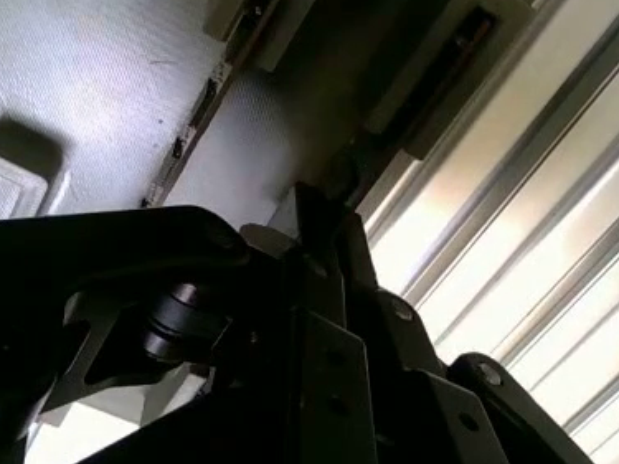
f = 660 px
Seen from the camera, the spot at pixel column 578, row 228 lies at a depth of 17.8 cm.
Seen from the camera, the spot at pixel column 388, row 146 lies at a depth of 14.2 cm.
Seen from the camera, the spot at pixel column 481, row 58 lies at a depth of 12.3 cm.
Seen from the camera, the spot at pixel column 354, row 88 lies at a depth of 14.9 cm.
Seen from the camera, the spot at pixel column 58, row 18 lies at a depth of 13.6 cm.
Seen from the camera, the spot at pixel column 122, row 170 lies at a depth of 15.4 cm.
